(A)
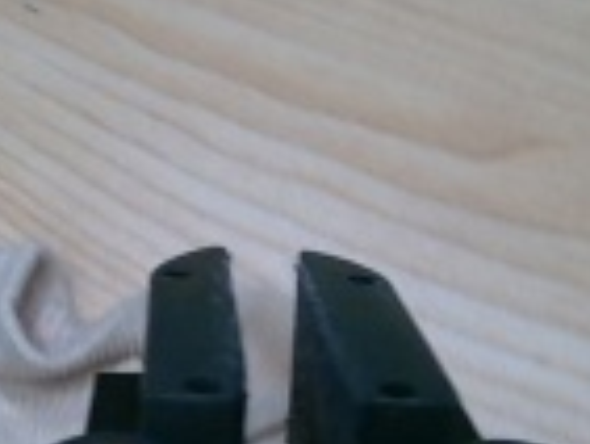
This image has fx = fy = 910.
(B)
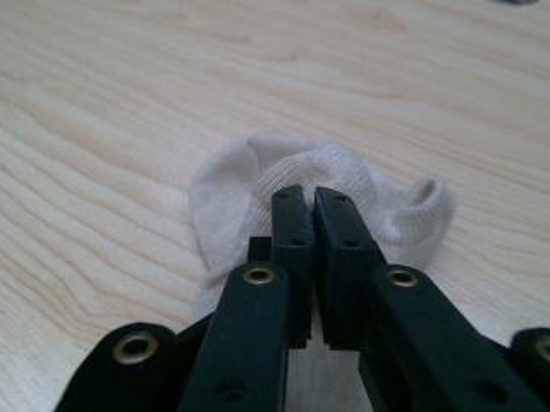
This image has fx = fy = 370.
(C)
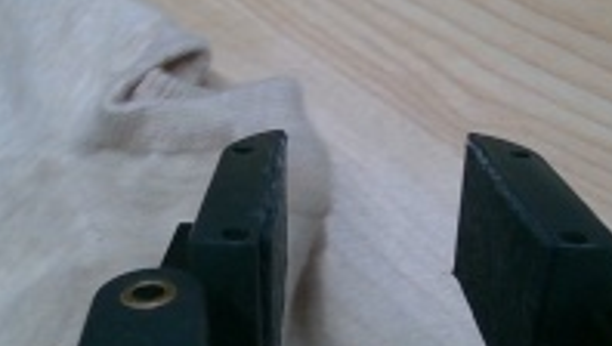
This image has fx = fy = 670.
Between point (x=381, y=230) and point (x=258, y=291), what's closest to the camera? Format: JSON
{"answer": "point (x=258, y=291)"}
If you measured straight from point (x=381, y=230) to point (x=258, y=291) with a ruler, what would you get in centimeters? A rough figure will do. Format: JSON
{"answer_cm": 8}
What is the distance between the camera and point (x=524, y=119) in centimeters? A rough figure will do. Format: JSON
{"answer_cm": 17}
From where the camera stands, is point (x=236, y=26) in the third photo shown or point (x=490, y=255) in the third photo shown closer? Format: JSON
{"answer": "point (x=490, y=255) in the third photo shown"}
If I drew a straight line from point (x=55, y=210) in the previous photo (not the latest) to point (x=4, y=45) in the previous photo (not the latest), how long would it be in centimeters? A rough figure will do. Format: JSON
{"answer_cm": 13}
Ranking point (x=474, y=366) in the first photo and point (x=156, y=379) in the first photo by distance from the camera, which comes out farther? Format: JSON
{"answer": "point (x=474, y=366) in the first photo"}
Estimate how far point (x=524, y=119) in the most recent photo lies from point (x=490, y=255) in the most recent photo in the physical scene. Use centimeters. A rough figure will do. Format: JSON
{"answer_cm": 9}
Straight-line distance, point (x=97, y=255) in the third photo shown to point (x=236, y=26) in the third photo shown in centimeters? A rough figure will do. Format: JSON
{"answer_cm": 8}
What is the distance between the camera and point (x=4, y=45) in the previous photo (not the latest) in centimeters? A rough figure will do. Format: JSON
{"answer_cm": 22}
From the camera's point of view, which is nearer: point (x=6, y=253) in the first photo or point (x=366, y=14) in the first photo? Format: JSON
{"answer": "point (x=6, y=253) in the first photo"}
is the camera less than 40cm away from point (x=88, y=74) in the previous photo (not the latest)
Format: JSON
{"answer": true}
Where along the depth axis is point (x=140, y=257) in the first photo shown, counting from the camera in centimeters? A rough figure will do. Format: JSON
{"answer_cm": 19}
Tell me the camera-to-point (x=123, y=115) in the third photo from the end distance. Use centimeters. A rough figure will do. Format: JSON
{"answer_cm": 21}
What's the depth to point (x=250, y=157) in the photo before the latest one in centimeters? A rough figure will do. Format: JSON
{"answer_cm": 17}
